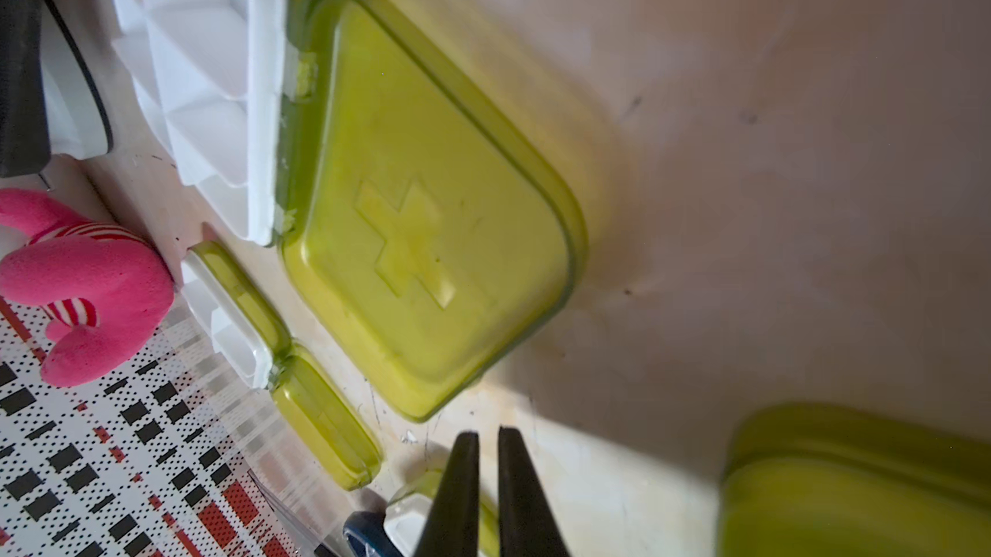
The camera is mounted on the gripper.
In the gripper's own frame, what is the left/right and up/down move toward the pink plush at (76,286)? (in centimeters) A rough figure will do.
27 to the left / 5 down

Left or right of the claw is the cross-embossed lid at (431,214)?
left

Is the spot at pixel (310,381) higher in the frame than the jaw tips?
yes

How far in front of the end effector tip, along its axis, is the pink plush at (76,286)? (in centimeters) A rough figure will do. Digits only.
15

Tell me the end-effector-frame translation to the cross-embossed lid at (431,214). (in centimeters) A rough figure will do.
1 to the left / 5 up / 2 forward

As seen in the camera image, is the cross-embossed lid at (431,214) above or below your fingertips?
above

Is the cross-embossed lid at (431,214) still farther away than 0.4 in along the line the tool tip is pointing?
yes

